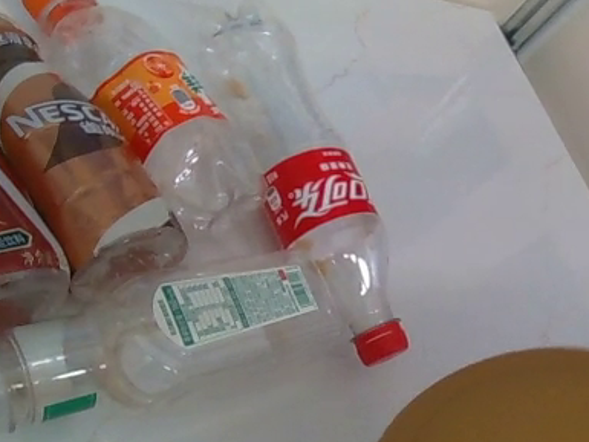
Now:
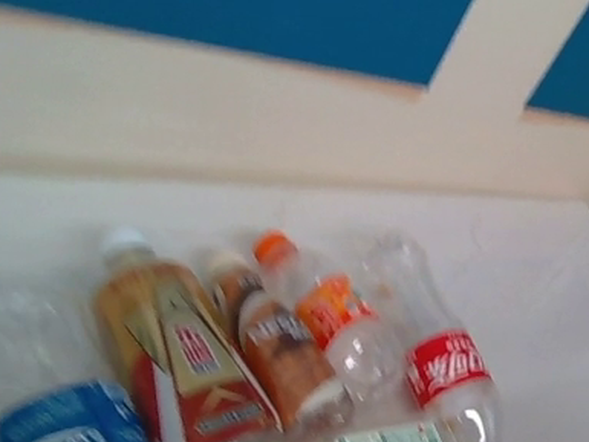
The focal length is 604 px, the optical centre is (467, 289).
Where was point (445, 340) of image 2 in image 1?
[320, 159]
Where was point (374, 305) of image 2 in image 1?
[218, 102]
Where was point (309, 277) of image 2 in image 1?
[118, 50]
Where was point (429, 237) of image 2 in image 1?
[299, 25]
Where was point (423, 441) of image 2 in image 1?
[285, 290]
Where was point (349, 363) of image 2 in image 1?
[180, 179]
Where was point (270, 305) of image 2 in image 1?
[49, 83]
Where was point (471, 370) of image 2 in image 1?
[353, 202]
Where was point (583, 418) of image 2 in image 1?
[478, 266]
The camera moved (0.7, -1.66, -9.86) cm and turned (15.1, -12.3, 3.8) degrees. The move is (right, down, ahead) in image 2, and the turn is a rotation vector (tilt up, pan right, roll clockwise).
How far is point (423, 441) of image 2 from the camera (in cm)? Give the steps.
Same point in image 1: (285, 290)
Lens distortion: small
Corrected for the turn = (285, 290) rotated by (-15.1, 12.3, -3.8) degrees = (422, 458)
Parallax in y = 458 - 441 = 17 px
Pixels from centre = 458 - 289 = 169 px
Depth = (focal length * move down - pixels from centre * move ahead) / parallax = (604 * (-1.66) - 169 * (-9.86)) / 17 = (-1002.64 - (-1666.34)) / 17 = 663.7 / 17 = 39.0 cm
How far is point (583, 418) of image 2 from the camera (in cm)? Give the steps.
Same point in image 1: (478, 266)
Lens distortion: small
Corrected for the turn = (478, 266) rotated by (-15.1, 12.3, -3.8) degrees = (617, 424)
Parallax in x = 617 - 583 = 34 px
Pixels from centre = 617 - 467 = 150 px
Depth = (focal length * move right - pixels from centre * move ahead) / parallax = (604 * 0.7 - 150 * (-9.86)) / 34 = (422.8 - (-1479)) / 34 = 1901.8 / 34 = 55.9 cm
